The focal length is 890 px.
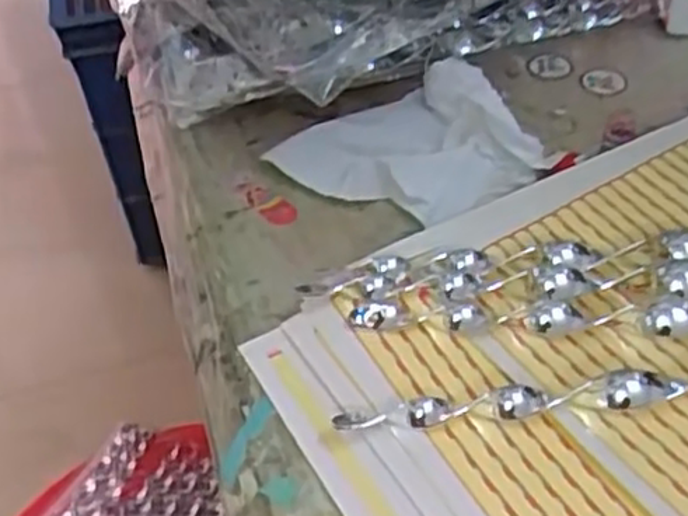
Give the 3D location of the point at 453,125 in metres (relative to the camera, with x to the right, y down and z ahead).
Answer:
(0.059, -0.071, 0.475)

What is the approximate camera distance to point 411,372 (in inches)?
14.56

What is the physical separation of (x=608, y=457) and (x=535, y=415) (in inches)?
1.23

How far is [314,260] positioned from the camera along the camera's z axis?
1.421ft

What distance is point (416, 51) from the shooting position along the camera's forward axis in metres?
0.529

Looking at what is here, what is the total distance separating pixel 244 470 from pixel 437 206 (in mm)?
168

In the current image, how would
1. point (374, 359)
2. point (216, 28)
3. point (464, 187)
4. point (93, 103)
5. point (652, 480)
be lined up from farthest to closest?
point (93, 103), point (216, 28), point (464, 187), point (374, 359), point (652, 480)

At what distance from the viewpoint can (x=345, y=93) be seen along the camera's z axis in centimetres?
51.7

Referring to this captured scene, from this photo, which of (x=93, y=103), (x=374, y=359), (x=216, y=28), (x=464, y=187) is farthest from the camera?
(x=93, y=103)

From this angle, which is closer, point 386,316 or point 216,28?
point 386,316

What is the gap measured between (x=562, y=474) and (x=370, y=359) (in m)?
0.092

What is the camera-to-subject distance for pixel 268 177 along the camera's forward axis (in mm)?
482

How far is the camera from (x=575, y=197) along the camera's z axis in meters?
0.439

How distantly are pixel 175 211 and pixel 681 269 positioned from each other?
0.251 meters

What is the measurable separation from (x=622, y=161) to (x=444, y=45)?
143 mm

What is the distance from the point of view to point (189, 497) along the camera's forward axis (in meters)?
0.918

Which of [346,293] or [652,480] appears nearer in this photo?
[652,480]

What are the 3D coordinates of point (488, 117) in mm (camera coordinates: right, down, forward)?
(75, -73, 456)

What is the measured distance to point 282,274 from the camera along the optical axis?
16.88 inches

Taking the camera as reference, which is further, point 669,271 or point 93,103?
point 93,103

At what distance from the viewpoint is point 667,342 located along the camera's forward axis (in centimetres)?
36.9

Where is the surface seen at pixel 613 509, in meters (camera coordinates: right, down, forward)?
(0.097, 0.091, 0.318)

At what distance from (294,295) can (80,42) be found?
841 mm
